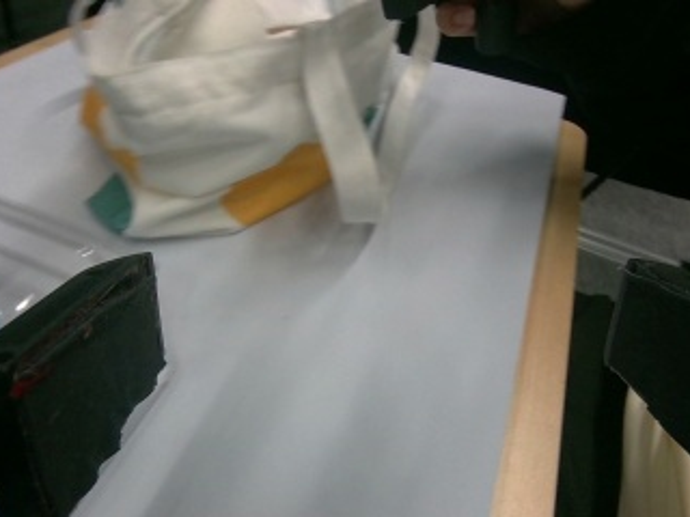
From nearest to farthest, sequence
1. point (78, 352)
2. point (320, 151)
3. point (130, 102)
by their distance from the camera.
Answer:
1. point (78, 352)
2. point (130, 102)
3. point (320, 151)

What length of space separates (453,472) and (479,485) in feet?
0.042

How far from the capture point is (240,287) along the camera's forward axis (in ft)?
0.933

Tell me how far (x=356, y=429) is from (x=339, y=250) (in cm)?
12.2

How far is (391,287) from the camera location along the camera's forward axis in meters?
0.297

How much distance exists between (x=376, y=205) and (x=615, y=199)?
144.6cm

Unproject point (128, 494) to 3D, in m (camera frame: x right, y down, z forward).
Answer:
(-0.094, 0.102, 0.201)

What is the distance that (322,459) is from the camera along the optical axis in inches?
8.66

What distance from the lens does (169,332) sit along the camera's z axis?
0.258 m

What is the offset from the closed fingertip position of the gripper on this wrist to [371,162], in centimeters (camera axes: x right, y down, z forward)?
(0.5, -5.8, 13.1)

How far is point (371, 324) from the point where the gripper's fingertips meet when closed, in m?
0.166

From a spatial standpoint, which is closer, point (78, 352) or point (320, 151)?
point (78, 352)

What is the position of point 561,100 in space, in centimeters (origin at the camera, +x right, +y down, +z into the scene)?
(23.1, -16.9, 49.9)

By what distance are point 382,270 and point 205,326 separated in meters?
0.116

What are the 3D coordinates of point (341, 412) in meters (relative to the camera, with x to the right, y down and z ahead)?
(-0.002, 0.078, 0.237)

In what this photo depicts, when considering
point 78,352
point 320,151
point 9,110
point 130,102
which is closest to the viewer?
point 78,352

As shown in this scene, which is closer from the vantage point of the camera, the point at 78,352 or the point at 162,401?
the point at 78,352

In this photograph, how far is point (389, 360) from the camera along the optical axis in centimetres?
26.1

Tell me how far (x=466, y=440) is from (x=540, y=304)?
0.413 ft

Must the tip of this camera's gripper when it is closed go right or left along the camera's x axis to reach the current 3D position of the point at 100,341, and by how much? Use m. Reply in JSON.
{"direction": "left", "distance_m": 0.045}

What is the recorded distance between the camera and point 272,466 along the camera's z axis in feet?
0.707

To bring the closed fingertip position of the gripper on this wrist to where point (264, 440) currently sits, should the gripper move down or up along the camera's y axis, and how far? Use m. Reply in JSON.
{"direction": "down", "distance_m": 0.080}

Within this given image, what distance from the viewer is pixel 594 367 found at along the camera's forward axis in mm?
302

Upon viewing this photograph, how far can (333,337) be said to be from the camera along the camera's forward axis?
268mm

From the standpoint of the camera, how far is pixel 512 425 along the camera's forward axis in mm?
251

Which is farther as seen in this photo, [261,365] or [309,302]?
[309,302]

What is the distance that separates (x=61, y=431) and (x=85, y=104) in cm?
32.6
